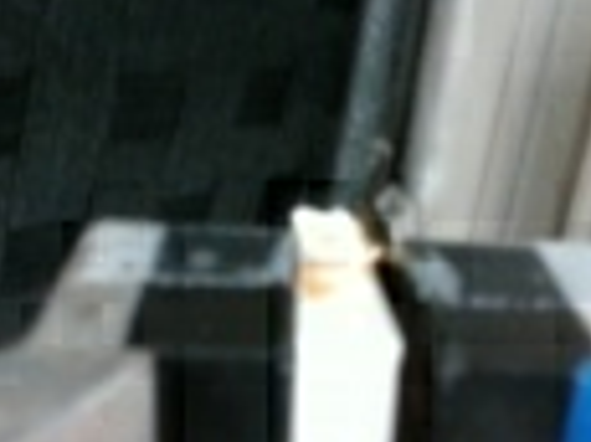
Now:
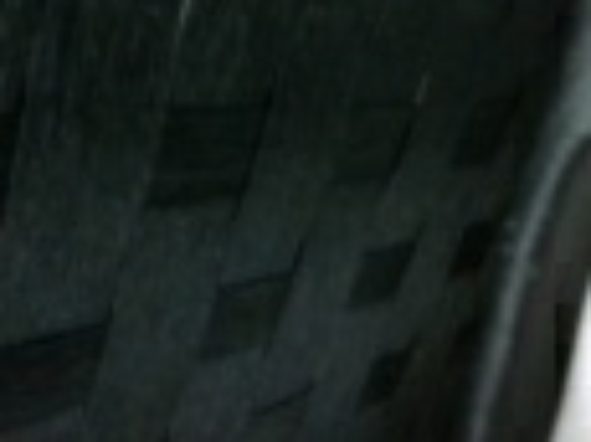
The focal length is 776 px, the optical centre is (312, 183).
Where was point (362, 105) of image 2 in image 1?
[128, 74]
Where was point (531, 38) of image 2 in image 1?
[297, 15]
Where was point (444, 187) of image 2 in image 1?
[234, 143]
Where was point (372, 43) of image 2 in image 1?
[128, 23]
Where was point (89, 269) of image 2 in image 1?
out of view
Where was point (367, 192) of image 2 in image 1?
[151, 148]
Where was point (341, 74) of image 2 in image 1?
[101, 49]
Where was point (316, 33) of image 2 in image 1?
[67, 15]
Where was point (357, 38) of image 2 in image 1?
[111, 19]
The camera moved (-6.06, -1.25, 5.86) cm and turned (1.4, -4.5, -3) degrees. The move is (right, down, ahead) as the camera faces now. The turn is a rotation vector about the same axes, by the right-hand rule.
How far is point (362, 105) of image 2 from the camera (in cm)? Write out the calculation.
Same point in image 1: (128, 74)
Lens distortion: small
With the camera's turn undone = (128, 74) rotated by (-1.4, 4.5, 3) degrees = (197, 87)
Shift in x = 197 - 362 = -165 px
Pixels from centre = 197 - 312 = -115 px
Depth = (focal length * move right - pixels from centre * move ahead) / shift = (776 * (-6.06) - (-115) * 5.86) / (-165) = (-4702.56 - (-673.9)) / (-165) = -4028.66 / (-165) = 24.4 cm
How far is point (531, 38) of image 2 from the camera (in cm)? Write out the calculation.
Same point in image 1: (297, 15)
Lens distortion: small
With the camera's turn undone = (297, 15) rotated by (-1.4, 4.5, 3) degrees = (366, 35)
Shift in x = 366 - 531 = -165 px
Pixels from centre = 366 - 312 = 54 px
Depth = (focal length * move right - pixels from centre * move ahead) / shift = (776 * (-6.06) - 54 * 5.86) / (-165) = (-4702.56 - 316.44) / (-165) = -5019 / (-165) = 30.4 cm
